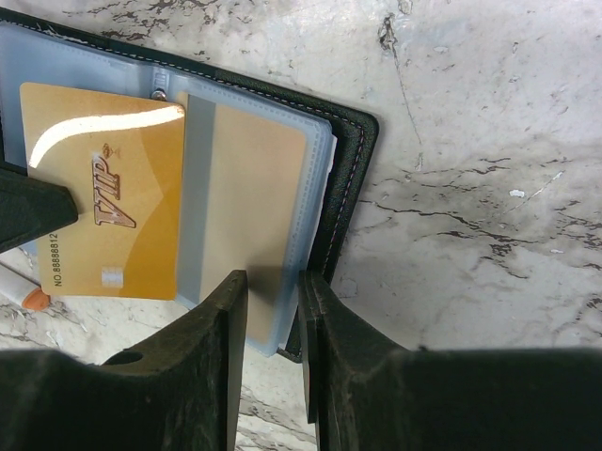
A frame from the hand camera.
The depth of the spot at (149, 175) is 14.9 centimeters.
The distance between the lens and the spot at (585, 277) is 11.9 centimeters.
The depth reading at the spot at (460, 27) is 10.9 centimeters.
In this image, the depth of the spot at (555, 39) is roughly 10.2 centimeters.
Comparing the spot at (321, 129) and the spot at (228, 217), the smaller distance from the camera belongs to the spot at (321, 129).
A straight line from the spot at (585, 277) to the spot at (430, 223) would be 4.6 centimeters long.
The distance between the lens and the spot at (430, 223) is 13.0 centimeters.
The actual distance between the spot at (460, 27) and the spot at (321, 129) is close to 4.6 centimeters.
